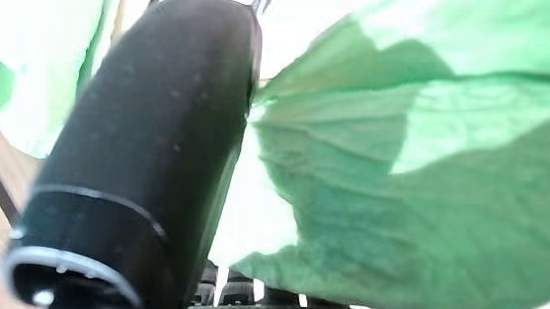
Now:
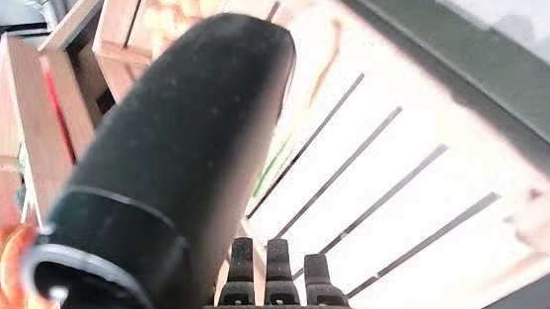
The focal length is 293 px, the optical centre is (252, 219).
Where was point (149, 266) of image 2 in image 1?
on the gripper
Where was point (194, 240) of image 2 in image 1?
on the gripper
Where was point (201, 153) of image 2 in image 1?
on the gripper
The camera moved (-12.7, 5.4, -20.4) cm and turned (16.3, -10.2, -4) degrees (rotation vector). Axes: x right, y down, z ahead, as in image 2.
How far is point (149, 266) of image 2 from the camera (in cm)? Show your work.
In image 1: it moves with the camera, so can't triangulate
Depth ≈ 5.1 cm
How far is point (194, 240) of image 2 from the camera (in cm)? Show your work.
In image 1: it moves with the camera, so can't triangulate
Depth ≈ 5.8 cm
